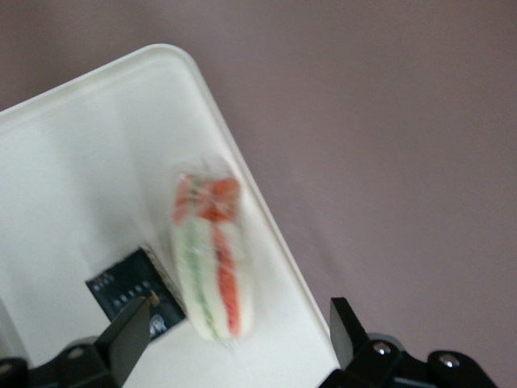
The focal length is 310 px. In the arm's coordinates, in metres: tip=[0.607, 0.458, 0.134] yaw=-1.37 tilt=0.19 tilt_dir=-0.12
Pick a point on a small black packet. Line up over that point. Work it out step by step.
Small black packet: pixel (133, 278)
Spot straight below the gripper: (243, 270)
Gap right in the picture ~ -0.093 m
Gap up in the picture ~ -0.009 m
Picture right, in the arm's axes = (cos(yaw), sin(yaw)) = (cos(-1.37), sin(-1.37)) = (0.199, -0.980)
Picture up, in the arm's axes = (-sin(yaw), cos(yaw)) = (0.980, 0.199)
Move = gap right * picture right + gap up * picture up = -0.093 * (0.199, -0.980) + (-0.009) * (0.980, 0.199) = (-0.027, 0.089) m
Goal = tip + move = (0.607, 0.458) + (-0.027, 0.089) = (0.580, 0.547) m
Distance to move = sqrt((-0.027)**2 + 0.089**2) = 0.093 m
Already lined up (within 0.02 m)? 0.093 >= 0.02, so no
